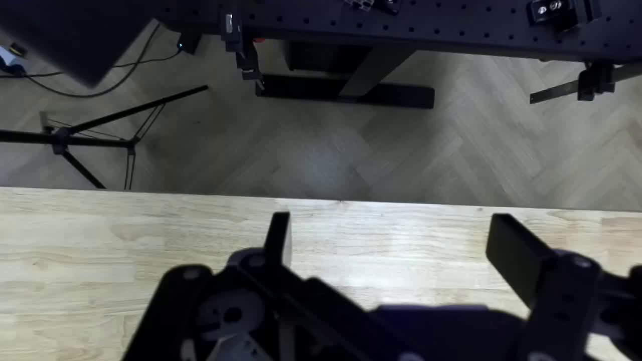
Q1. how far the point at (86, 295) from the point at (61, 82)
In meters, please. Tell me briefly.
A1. Straight line: 1.0 meters.

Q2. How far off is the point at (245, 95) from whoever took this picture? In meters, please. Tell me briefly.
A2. About 1.3 meters.

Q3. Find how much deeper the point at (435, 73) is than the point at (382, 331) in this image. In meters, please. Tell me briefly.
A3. Around 1.3 meters, I think.

